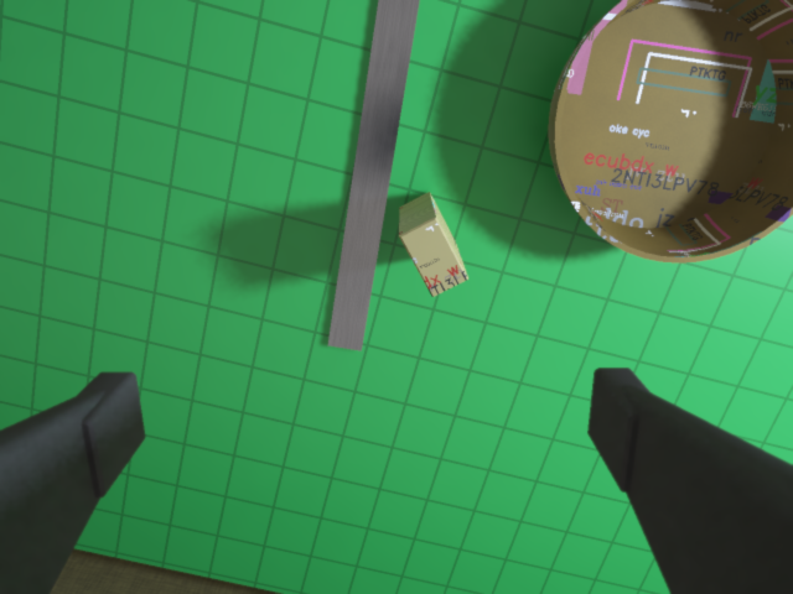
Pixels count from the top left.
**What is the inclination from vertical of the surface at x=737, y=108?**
90 deg

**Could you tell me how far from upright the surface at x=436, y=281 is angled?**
90 deg

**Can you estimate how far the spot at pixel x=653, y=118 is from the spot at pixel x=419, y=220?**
14 cm

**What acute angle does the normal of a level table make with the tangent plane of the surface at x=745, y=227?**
6 deg

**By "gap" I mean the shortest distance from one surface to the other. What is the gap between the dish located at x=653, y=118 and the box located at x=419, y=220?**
6 cm

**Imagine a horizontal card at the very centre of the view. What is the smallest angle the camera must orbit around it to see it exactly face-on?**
18 deg

